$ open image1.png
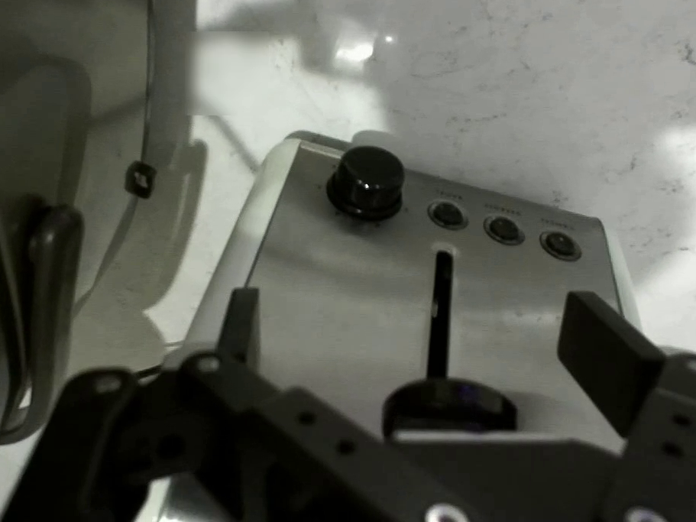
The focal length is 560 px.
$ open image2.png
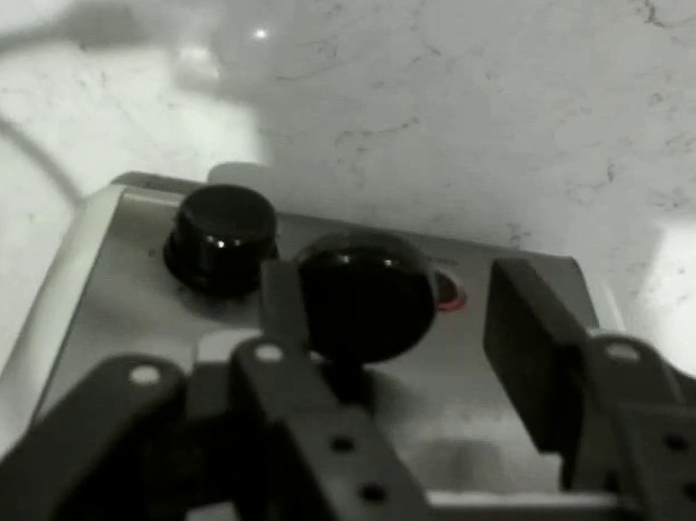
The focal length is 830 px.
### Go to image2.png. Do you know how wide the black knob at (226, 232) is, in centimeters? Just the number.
2.6

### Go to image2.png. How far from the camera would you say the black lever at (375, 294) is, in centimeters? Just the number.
16.4

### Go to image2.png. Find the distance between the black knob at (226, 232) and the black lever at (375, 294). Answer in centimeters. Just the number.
4.8

